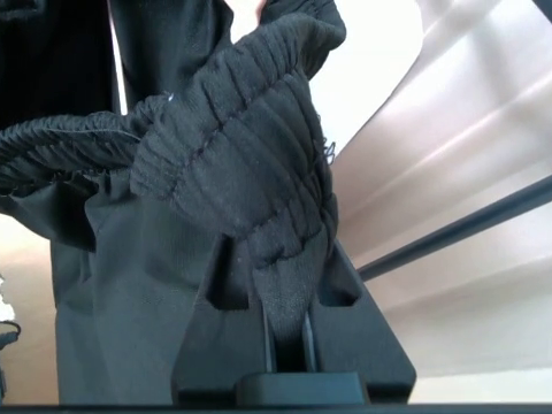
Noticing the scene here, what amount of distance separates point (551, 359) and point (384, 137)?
15.99 inches

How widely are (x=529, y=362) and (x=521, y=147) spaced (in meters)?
0.327

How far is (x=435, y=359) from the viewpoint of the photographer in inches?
28.30

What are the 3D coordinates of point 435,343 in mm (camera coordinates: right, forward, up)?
(289, 709, -250)

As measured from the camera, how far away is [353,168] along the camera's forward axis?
0.733 metres

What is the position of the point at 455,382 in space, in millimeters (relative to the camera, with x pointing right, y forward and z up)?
(321, 697, -315)

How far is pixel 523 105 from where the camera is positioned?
482 mm

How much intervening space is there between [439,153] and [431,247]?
21.2 cm

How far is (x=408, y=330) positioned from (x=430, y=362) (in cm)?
6.7

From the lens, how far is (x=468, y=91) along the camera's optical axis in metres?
0.528

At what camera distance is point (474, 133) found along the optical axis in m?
0.535

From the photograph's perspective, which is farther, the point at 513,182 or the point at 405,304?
the point at 405,304

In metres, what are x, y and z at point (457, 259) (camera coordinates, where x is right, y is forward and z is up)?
(0.290, 0.630, -0.084)

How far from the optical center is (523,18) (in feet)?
1.508

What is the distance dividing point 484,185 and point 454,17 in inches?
9.27

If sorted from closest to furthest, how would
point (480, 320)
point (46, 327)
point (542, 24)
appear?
point (542, 24) < point (480, 320) < point (46, 327)

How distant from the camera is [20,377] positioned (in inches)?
35.58

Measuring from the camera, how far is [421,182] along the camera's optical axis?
2.037 ft

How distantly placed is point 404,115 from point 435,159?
9.1 cm

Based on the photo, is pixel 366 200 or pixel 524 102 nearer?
pixel 524 102

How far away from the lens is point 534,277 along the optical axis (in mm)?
547

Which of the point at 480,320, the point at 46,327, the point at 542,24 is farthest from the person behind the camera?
the point at 46,327

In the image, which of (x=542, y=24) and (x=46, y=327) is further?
(x=46, y=327)
